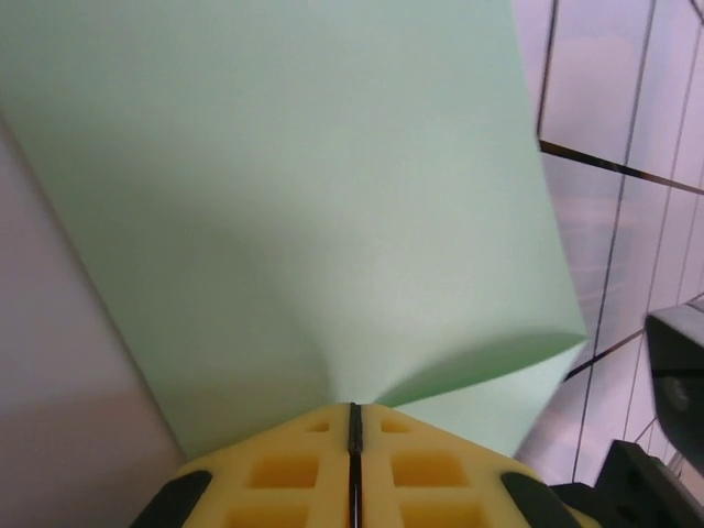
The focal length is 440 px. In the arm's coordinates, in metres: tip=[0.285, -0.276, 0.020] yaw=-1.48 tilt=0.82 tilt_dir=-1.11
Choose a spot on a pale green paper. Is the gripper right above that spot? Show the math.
Pale green paper: pixel (297, 189)
Spot straight below the gripper: (325, 408)
Offset right in the picture ≈ -0.007 m
Offset up in the picture ≈ 0.050 m
Picture right, in the arm's axes = (cos(yaw), sin(yaw)) = (cos(-1.48), sin(-1.48)) = (0.091, -0.996)
Picture up, in the arm's axes = (-sin(yaw), cos(yaw)) = (0.996, 0.091)
Move = offset right · picture right + offset up · picture up = -0.007 · (0.091, -0.996) + 0.050 · (0.996, 0.091) = (0.049, 0.012) m
Goal = tip + move = (0.285, -0.276) + (0.049, 0.012) = (0.334, -0.264) m
Distance to move = √(0.049² + 0.012²) = 0.050 m
Lined up (within 0.02 m)? 0.050 ≥ 0.02, so no
